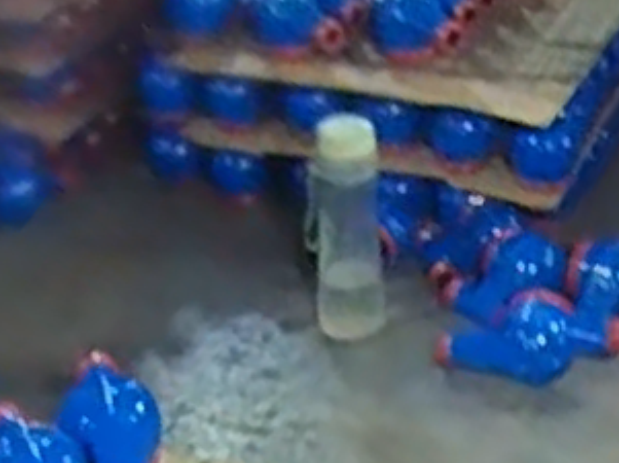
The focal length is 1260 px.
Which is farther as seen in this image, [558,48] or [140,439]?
[558,48]

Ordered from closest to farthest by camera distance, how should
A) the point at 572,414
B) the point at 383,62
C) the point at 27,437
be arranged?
the point at 27,437
the point at 572,414
the point at 383,62

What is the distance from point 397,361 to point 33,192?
2.098 feet

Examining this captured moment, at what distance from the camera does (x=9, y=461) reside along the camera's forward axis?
1070 mm

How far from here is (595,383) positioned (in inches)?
56.39

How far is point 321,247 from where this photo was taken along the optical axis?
4.788ft

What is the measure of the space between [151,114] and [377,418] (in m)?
0.622

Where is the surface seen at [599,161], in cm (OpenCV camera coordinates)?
(39.7, -9.6, 171.6)

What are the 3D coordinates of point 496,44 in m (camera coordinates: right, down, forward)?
(0.244, -0.244, 1.634)

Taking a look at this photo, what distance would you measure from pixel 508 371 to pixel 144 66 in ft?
2.231

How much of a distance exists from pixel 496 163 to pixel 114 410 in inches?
27.29

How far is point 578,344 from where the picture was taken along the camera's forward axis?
1395 mm

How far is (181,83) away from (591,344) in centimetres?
70.9

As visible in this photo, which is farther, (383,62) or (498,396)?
(383,62)

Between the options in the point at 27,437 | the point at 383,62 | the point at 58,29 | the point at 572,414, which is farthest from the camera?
the point at 58,29

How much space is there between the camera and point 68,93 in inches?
73.06

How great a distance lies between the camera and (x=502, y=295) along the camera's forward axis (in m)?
1.500

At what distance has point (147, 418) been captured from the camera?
1153 mm

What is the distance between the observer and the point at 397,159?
168.6 cm

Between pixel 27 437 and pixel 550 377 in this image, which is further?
pixel 550 377

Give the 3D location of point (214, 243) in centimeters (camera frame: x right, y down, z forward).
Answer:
(-13.3, 1.7, 178.2)

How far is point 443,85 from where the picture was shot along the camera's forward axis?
5.195 feet

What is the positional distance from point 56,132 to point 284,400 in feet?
2.057
